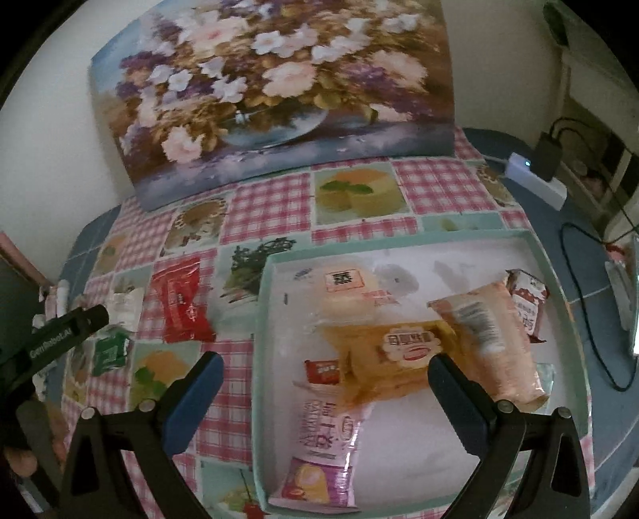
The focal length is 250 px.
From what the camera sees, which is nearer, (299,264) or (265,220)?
(299,264)

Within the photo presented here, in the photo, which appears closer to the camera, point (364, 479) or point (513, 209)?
point (364, 479)

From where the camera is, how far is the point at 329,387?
165 millimetres

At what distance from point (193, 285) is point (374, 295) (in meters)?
0.174

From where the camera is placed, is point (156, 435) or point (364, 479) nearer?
point (156, 435)

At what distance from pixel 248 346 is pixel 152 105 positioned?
1.364ft

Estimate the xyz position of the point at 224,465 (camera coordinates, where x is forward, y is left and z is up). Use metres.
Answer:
(0.164, 0.091, -0.170)

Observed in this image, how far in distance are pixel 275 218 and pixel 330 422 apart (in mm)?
246

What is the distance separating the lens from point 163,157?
12.80 inches

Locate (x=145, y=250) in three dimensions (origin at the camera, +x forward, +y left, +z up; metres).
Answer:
(0.335, 0.302, 0.052)

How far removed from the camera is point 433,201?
27.6 cm

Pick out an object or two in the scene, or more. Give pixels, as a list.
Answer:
- tray (556, 289)

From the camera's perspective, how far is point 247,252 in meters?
0.285

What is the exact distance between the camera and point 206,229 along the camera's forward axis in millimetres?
323

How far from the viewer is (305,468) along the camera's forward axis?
127mm

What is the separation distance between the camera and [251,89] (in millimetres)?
263

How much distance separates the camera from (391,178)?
1.021 feet

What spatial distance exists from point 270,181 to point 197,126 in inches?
6.29
